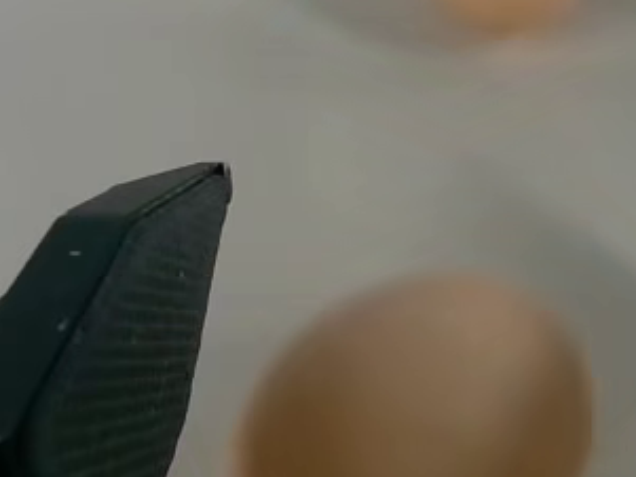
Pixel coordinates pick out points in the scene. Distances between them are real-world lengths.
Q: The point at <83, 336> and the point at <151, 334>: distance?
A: 0.013 metres
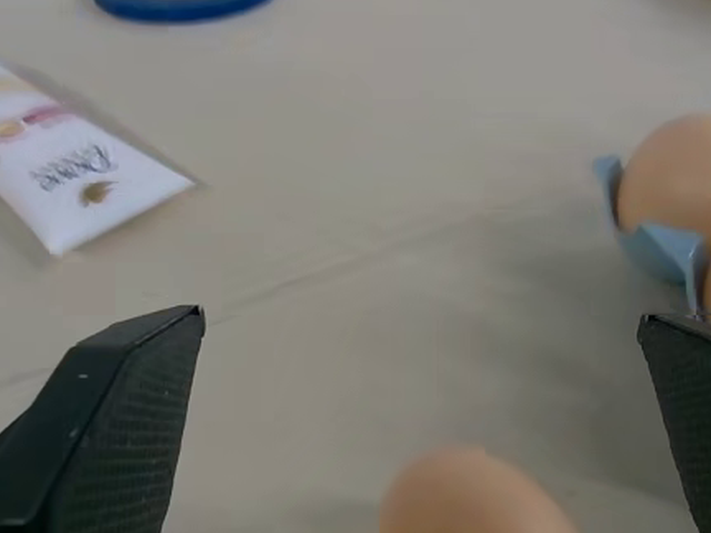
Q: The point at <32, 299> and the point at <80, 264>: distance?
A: 0.020 metres
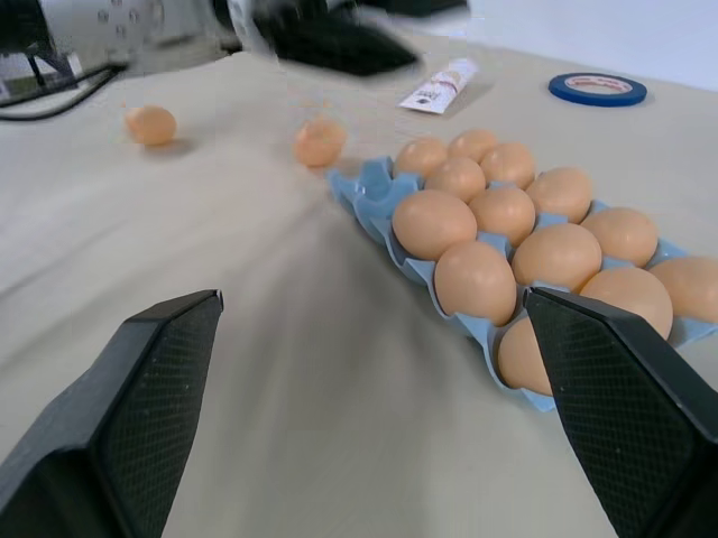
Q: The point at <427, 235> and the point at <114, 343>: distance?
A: 0.201 metres
